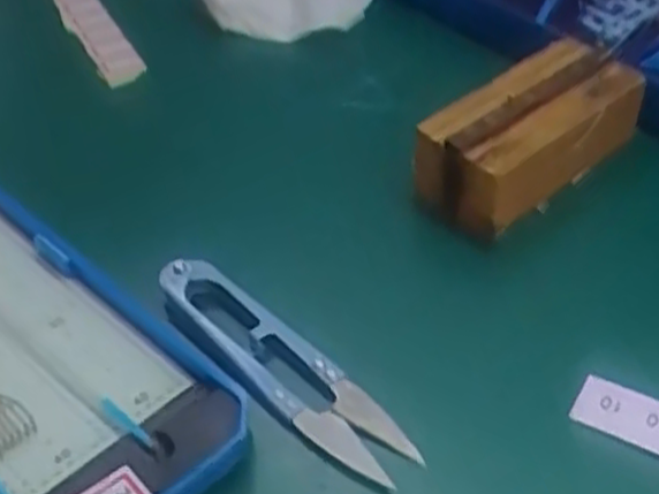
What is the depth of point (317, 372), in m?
0.257
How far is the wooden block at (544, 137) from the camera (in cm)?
33.1
